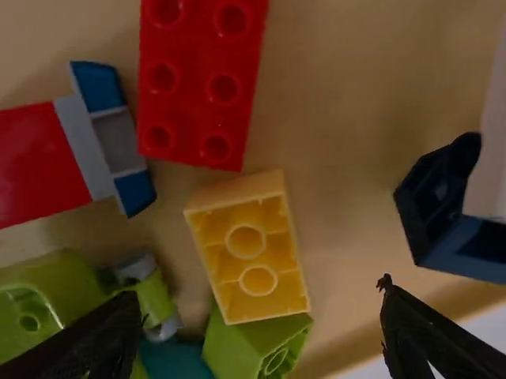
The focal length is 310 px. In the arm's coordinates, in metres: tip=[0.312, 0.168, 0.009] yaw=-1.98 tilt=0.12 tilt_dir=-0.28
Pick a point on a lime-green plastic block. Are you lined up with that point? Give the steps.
Lime-green plastic block: at (262, 349)
Where the gripper would land: (261, 281)
Offset right in the image ≈ 0.000 m
Offset up in the image ≈ -0.028 m
Image right, in the arm's axes = (cos(yaw), sin(yaw)) = (cos(-1.98), sin(-1.98)) = (-0.398, -0.917)
Image up, in the arm's axes = (-sin(yaw), cos(yaw)) = (0.917, -0.398)
Move = offset right × image right + offset up × image up = 0.000 × (-0.398, -0.917) + (-0.028) × (0.917, -0.398) = (-0.026, 0.011) m
Goal = tip + move = (0.312, 0.168) + (-0.026, 0.011) = (0.286, 0.179) m
Distance to move = √((-0.026)² + 0.011²) = 0.028 m
Lined up (within 0.02 m)? 0.028 ≥ 0.02, so no
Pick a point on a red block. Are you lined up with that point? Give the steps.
Red block: at (201, 45)
Where the gripper would land: (261, 281)
Offset right in the image ≈ -0.016 m
Offset up in the image ≈ 0.074 m
Image right, in the arm's axes = (cos(yaw), sin(yaw)) = (cos(-1.98), sin(-1.98)) = (-0.398, -0.917)
Image up, in the arm's axes = (-sin(yaw), cos(yaw)) = (0.917, -0.398)
Move = offset right × image right + offset up × image up = -0.016 × (-0.398, -0.917) + 0.074 × (0.917, -0.398) = (0.074, -0.015) m
Goal = tip + move = (0.312, 0.168) + (0.074, -0.015) = (0.386, 0.153) m
Distance to move = √(0.074² + (-0.015)²) = 0.076 m
Lined up (within 0.02 m)? 0.076 ≥ 0.02, so no
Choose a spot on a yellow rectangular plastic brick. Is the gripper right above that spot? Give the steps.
Yellow rectangular plastic brick: at (239, 221)
Where the gripper would land: (261, 281)
Offset right in the image ≈ -0.007 m
Offset up in the image ≈ 0.023 m
Image right, in the arm's axes = (cos(yaw), sin(yaw)) = (cos(-1.98), sin(-1.98)) = (-0.398, -0.917)
Image up, in the arm's axes = (-sin(yaw), cos(yaw)) = (0.917, -0.398)
Move = offset right × image right + offset up × image up = -0.007 × (-0.398, -0.917) + 0.023 × (0.917, -0.398) = (0.024, -0.003) m
Goal = tip + move = (0.312, 0.168) + (0.024, -0.003) = (0.336, 0.165) m
Distance to move = √(0.024² + (-0.003)²) = 0.024 m
Lined up (within 0.02 m)? 0.024 ≥ 0.02, so no
